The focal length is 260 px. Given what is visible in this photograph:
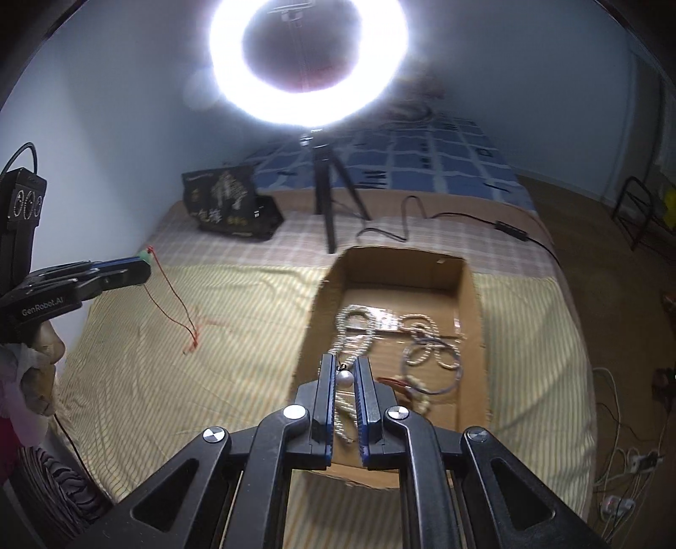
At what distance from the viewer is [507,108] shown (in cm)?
99.0

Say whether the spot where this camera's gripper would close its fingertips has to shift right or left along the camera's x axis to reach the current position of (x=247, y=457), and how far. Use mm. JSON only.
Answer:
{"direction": "left", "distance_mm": 27}

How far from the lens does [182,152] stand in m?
0.627

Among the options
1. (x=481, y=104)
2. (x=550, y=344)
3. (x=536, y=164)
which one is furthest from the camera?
(x=536, y=164)

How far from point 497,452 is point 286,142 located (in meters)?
1.176

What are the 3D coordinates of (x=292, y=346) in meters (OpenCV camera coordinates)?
(-0.061, 0.068, 0.324)

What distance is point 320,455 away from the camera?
2.61 inches

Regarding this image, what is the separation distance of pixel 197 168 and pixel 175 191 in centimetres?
12.2

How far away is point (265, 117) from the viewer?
1.017 ft

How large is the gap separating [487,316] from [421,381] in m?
0.135

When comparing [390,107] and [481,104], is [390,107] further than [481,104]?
No

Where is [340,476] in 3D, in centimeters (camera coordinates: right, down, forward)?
(0.0, 14.6, 17.2)

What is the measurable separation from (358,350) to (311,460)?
237mm

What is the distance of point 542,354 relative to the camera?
0.258 meters

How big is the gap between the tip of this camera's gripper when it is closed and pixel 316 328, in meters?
0.154

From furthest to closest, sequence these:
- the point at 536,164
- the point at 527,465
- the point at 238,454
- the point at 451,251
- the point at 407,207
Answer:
1. the point at 536,164
2. the point at 407,207
3. the point at 451,251
4. the point at 527,465
5. the point at 238,454

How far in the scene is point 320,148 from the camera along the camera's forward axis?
14.10 inches

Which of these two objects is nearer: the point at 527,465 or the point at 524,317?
the point at 527,465

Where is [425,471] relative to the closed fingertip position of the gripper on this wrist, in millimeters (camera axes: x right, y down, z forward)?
(21, 9, -76)

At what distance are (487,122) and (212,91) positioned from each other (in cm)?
145.2

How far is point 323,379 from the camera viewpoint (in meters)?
0.100

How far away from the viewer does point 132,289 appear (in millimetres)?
441

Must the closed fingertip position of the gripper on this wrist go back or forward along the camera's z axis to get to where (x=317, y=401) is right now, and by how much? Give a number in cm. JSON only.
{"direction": "back", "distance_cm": 4.1}

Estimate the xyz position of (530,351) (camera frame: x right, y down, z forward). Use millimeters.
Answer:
(246, 75, 265)

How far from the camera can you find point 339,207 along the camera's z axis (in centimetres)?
52.5

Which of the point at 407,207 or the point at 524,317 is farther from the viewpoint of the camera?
the point at 407,207

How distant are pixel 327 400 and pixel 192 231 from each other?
0.614m
